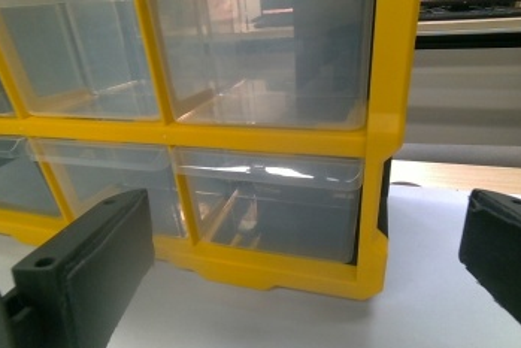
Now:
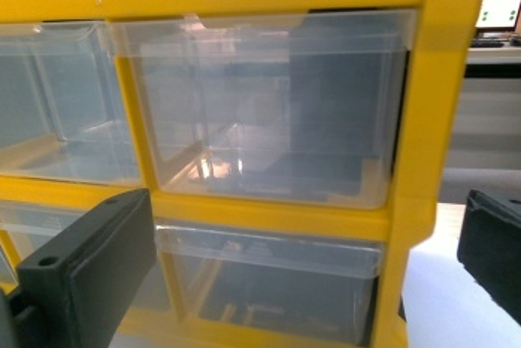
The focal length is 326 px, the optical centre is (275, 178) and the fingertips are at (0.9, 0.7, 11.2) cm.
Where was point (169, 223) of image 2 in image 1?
[183, 149]
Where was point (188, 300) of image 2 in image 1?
[202, 227]
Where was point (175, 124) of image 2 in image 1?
[189, 71]
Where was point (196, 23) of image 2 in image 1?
out of view
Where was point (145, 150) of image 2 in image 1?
[162, 87]
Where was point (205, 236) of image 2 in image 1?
[214, 158]
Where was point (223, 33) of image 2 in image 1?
out of view
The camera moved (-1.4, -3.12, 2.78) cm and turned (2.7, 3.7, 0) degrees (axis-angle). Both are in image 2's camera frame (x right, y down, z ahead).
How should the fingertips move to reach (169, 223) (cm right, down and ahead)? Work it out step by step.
In image 1: (183, 149)
Lens distortion: small
Without the rotation = (183, 149) rotated by (-2.7, -3.7, 0) degrees = (160, 164)
Parallax in y = 164 - 223 = -59 px
Pixels from centre = 164 - 178 = -14 px
Depth = (focal length * move down - pixels from centre * move ahead) / parallax = (326 * (-3.12) - (-14) * 2.78) / (-59) = (-1017.12 - (-38.92)) / (-59) = -978.2 / (-59) = 16.6 cm
Right of the camera = (x - centre x) * depth / focal length = (169 - 275) * 16.6 / 326 = -5.4 cm
Down from the camera = (y - centre y) * depth / focal length = (223 - 178) * 16.6 / 326 = 2.3 cm
Offset = (right, down, depth) - fingertips = (-5.4, 2.3, 16.6) - (0.9, 0.7, 11.2) = (-6.3, 1.6, 5.4) cm
Is that point where the fingertips would close? no
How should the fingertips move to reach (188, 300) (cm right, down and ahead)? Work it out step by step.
In image 1: (202, 227)
Lens distortion: small
Without the rotation = (202, 227) rotated by (-2.7, -3.7, 0) degrees = (179, 244)
Parallax in y = 244 - 300 = -56 px
Pixels from centre = 244 - 178 = 66 px
Depth = (focal length * move down - pixels from centre * move ahead) / parallax = (326 * (-3.12) - 66 * 2.78) / (-56) = (-1017.12 - 183.48) / (-56) = -1200.6 / (-56) = 21.4 cm
Right of the camera = (x - centre x) * depth / focal length = (188 - 275) * 21.4 / 326 = -5.7 cm
Down from the camera = (y - centre y) * depth / focal length = (300 - 178) * 21.4 / 326 = 8.0 cm
Offset = (right, down, depth) - fingertips = (-5.7, 8.0, 21.4) - (0.9, 0.7, 11.2) = (-6.6, 7.3, 10.2) cm
Is that point where the fingertips would close? no
